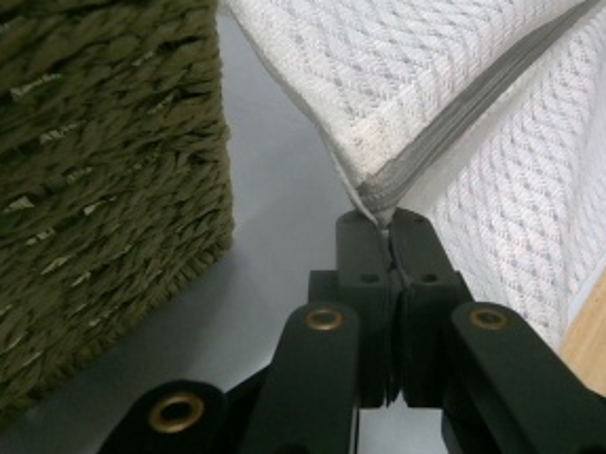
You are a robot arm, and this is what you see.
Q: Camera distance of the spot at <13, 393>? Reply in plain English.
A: The spot at <13, 393> lies at roughly 10.7 centimetres from the camera.
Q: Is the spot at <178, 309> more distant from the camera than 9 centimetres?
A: yes
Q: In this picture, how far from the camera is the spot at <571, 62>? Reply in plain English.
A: The spot at <571, 62> sits 18.1 centimetres from the camera.
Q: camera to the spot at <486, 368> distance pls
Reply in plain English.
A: Relative to the camera, the spot at <486, 368> sits at a depth of 6.0 centimetres.
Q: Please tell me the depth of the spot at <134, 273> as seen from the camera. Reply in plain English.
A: The spot at <134, 273> has a depth from the camera of 11.1 centimetres.
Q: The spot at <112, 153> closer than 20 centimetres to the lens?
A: yes
